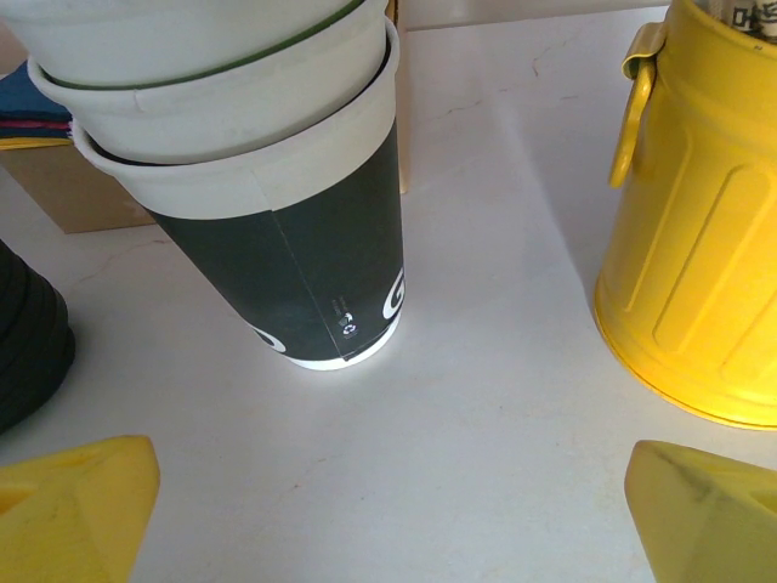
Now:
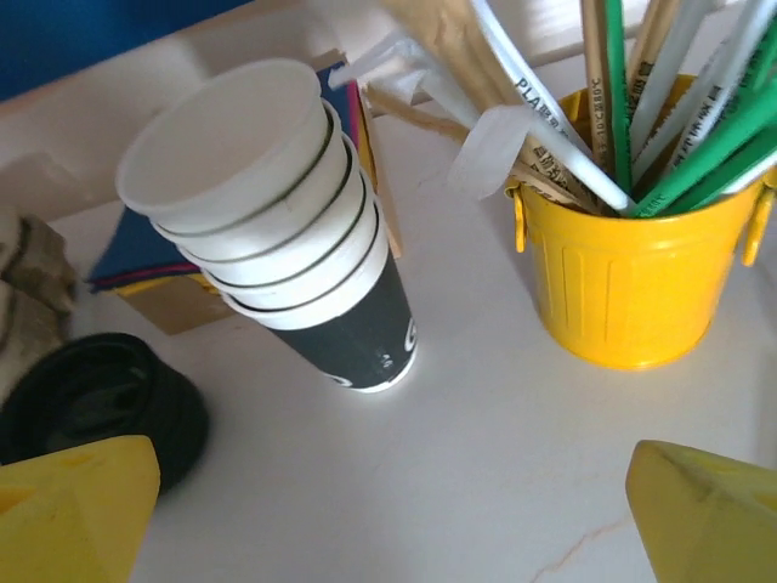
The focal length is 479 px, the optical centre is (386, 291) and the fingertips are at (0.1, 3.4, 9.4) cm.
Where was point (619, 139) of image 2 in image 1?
out of view
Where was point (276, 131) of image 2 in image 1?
out of view
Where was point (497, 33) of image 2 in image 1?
out of view
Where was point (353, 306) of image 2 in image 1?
[303, 201]
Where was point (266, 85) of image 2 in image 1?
out of view
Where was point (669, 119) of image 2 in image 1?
out of view
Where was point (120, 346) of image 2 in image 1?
out of view
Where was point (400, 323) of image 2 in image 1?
[381, 265]
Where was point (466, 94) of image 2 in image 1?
out of view
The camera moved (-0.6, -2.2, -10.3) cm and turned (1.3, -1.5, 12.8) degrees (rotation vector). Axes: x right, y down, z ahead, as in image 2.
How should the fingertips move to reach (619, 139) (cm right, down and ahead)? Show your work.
In image 1: out of view, so can't triangulate
Depth ≈ 21.4 cm
Right of the camera ≈ 10.6 cm
Down from the camera ≈ -6.9 cm
Offset = (right, down, depth) - fingertips = (10.6, -6.9, 21.4) - (0.1, 3.4, 9.4) = (10.5, -10.3, 12.0) cm
Between the fingers? no
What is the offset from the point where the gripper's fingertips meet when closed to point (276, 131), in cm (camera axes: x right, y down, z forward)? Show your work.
In image 1: out of view, so can't triangulate
Depth ≈ 18.4 cm
Right of the camera = (x - centre x) * depth / focal length = (276 - 386) * 18.4 / 479 = -4.2 cm
Down from the camera = (y - centre y) * depth / focal length = (131 - 291) * 18.4 / 479 = -6.1 cm
Offset = (right, down, depth) - fingertips = (-4.2, -6.1, 18.4) - (0.1, 3.4, 9.4) = (-4.3, -9.5, 9.0) cm
Between the fingers? no
